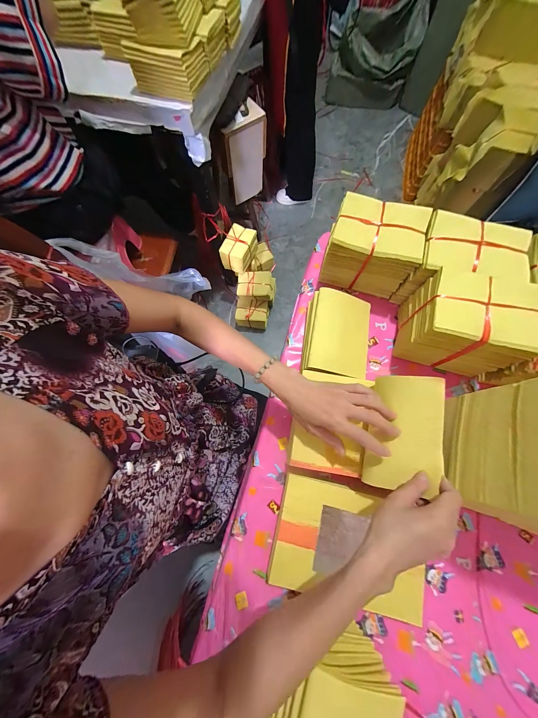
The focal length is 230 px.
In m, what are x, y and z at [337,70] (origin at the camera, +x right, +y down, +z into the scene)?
(0.459, -1.921, 1.567)

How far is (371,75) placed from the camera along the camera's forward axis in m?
1.543

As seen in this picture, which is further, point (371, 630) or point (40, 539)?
point (371, 630)

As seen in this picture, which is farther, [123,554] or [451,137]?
[451,137]

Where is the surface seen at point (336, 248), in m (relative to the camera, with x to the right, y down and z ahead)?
(0.124, -0.204, 0.435)

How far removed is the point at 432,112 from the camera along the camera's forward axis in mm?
1343

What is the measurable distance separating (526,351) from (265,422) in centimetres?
42.4

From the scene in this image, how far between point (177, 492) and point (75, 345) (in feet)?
0.745

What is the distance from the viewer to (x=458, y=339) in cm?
36.7

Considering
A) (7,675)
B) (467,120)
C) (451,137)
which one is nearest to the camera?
(7,675)

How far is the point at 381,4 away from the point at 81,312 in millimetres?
2454

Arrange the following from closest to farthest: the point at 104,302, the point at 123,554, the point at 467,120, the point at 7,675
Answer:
the point at 7,675
the point at 123,554
the point at 104,302
the point at 467,120

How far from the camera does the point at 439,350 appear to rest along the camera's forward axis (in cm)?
41.1

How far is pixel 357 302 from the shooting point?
467 mm

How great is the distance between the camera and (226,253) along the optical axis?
1.057 metres

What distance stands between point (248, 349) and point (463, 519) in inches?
18.90

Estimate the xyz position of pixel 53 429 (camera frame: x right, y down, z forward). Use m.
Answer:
(-0.161, 0.053, 0.176)

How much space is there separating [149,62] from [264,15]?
77.7 centimetres

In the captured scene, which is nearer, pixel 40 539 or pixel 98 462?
pixel 40 539

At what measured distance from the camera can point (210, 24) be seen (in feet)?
1.828

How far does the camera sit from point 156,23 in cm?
54.4

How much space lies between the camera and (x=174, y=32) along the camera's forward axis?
0.542 meters

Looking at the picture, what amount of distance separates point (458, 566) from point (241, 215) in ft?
5.115
